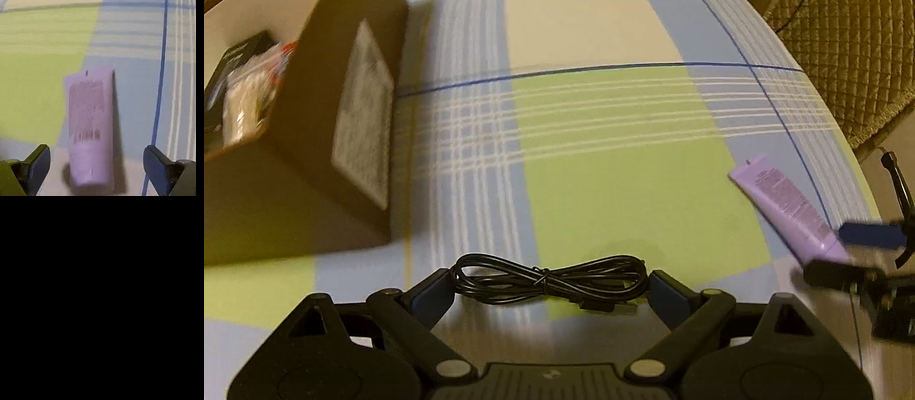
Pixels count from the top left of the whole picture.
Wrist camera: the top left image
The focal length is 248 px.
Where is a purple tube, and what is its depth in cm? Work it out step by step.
Location: (92, 130)
Edge pixels: (68, 129), (113, 129)
Apparent span = 113 - 68 = 45 px
True span ≈ 2.9 cm
Depth = focal length * true span / apparent span = 248 * 2.9 / 45 = 16.0 cm
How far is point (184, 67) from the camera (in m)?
0.210
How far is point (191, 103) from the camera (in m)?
0.190
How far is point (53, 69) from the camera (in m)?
0.238
